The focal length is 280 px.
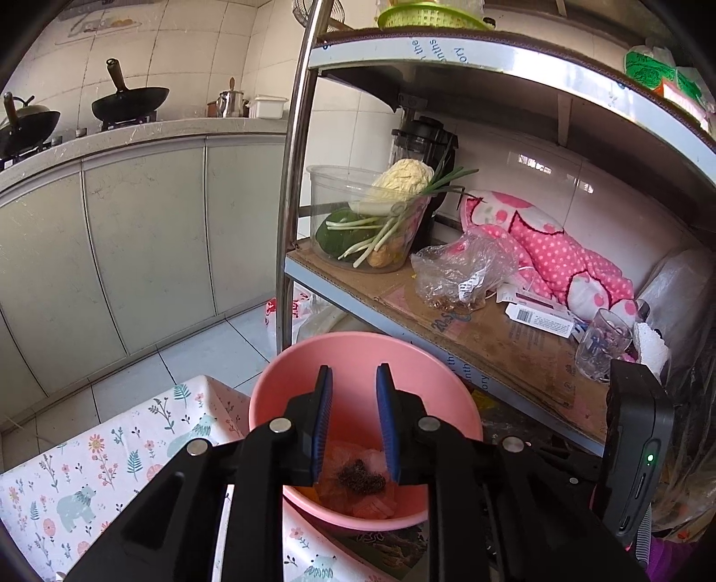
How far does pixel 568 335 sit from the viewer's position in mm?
368

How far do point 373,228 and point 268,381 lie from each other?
11.39 inches

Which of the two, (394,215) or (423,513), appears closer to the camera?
(423,513)

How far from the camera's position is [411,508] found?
25.4 cm

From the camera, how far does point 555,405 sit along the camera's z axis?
267 mm

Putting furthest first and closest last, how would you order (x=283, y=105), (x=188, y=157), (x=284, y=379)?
(x=283, y=105), (x=188, y=157), (x=284, y=379)

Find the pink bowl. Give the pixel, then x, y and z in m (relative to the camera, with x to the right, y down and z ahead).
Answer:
[358,358], at (0.002, 0.067, 0.337)

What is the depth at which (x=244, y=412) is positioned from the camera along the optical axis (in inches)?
12.00

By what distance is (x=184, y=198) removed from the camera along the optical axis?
26.59 inches

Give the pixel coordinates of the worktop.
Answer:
(112, 448)

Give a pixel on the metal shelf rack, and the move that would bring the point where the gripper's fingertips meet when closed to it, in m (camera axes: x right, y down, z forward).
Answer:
[467,371], offset (0.153, 0.057, 0.220)

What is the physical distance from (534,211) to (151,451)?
29.33 inches

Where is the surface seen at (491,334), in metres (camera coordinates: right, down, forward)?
(0.194, 0.043, 0.364)

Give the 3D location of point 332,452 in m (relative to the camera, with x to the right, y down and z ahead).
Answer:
(-0.036, 0.220, 0.368)

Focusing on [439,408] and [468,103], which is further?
[468,103]

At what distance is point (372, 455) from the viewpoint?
1.242ft

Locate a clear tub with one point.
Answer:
(358, 215)

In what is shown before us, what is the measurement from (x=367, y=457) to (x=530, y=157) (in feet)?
2.299

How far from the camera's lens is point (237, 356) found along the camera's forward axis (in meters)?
0.921

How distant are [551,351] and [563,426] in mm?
132

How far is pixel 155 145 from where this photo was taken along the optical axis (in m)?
0.512
